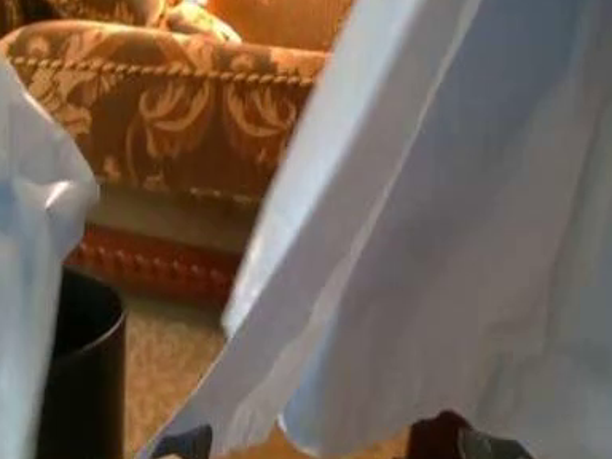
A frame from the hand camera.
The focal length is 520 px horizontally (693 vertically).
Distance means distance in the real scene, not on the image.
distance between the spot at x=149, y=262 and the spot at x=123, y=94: 26.2 centimetres
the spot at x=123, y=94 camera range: 94.6 centimetres
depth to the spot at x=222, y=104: 93.3 centimetres
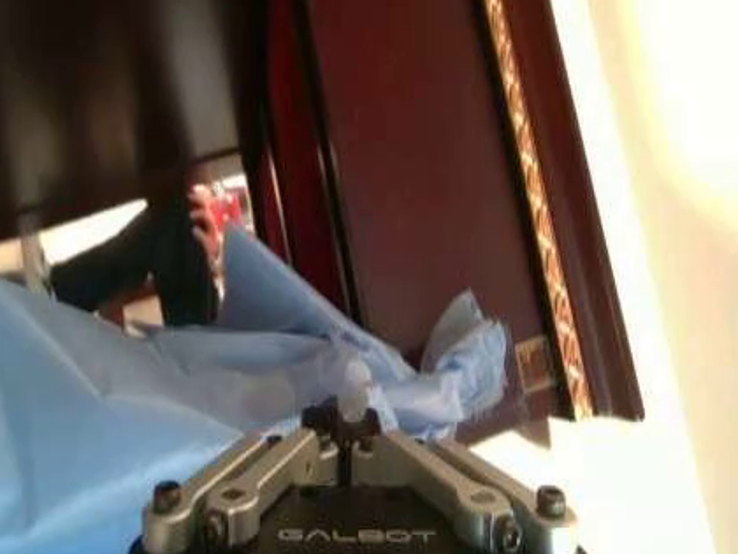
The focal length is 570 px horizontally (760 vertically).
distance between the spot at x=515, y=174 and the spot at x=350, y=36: 13.9 centimetres
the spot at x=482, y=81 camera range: 42.0 centimetres
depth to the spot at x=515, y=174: 41.7 centimetres
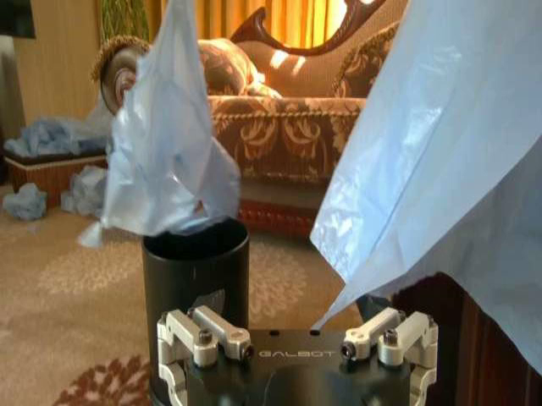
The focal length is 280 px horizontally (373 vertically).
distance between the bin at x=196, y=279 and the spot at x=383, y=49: 139.8 centimetres
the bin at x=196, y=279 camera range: 48.2 centimetres
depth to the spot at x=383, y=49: 144.3 centimetres
